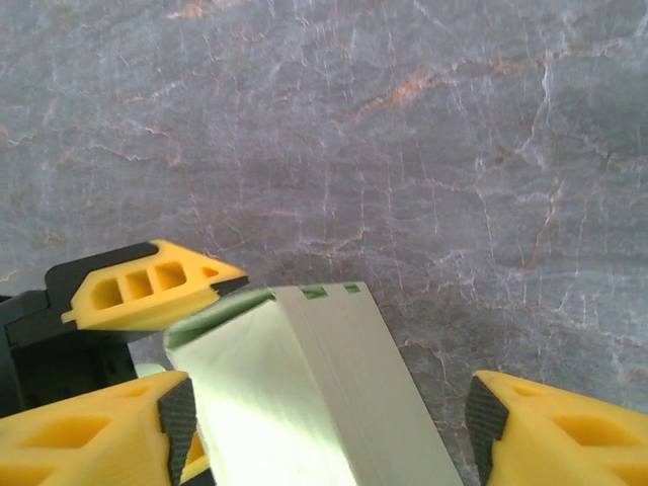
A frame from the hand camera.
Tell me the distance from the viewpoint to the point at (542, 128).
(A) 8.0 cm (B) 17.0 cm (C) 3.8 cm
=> B
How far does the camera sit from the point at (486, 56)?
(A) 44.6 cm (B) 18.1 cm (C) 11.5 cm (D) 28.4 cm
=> B
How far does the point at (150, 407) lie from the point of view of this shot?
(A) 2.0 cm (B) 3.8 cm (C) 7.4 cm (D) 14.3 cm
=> C
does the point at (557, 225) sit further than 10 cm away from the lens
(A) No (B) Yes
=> B
